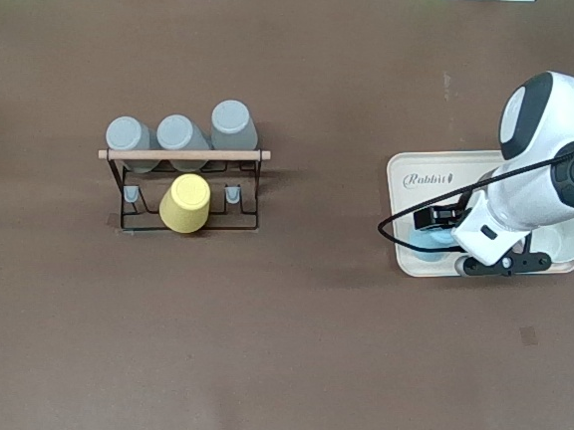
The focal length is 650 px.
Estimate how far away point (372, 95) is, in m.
1.19
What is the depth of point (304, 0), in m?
1.25
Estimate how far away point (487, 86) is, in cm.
118.8
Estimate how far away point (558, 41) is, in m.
1.22
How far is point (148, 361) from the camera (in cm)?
103.4
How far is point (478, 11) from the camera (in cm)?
124.6
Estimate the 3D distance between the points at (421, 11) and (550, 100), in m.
0.59
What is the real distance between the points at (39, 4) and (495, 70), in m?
0.87
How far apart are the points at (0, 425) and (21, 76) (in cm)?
61.5
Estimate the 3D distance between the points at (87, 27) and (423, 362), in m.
0.85
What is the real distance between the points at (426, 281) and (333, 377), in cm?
22.3
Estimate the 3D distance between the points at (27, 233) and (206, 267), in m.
0.31
